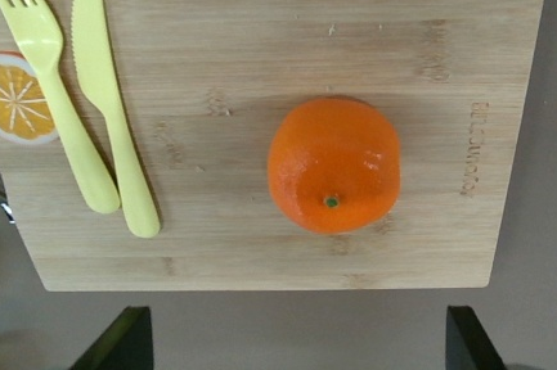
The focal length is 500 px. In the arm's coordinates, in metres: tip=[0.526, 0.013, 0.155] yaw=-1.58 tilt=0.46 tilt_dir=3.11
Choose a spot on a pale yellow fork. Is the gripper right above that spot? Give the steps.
Pale yellow fork: at (46, 77)
Spot straight below the gripper: (312, 149)
Gap right in the picture ≈ -0.148 m
Gap up in the picture ≈ 0.022 m
Picture right, in the arm's axes = (cos(yaw), sin(yaw)) = (cos(-1.58), sin(-1.58)) = (-0.009, -1.000)
Picture up, in the arm's axes = (-sin(yaw), cos(yaw)) = (1.000, -0.009)
Move = gap right · picture right + gap up · picture up = -0.148 · (-0.009, -1.000) + 0.022 · (1.000, -0.009) = (0.023, 0.148) m
New position = tip + move = (0.526, 0.013) + (0.023, 0.148) = (0.549, 0.161) m
Distance to move = √(0.023² + 0.148²) = 0.150 m
Lined up (within 0.02 m)? 0.150 ≥ 0.02, so no
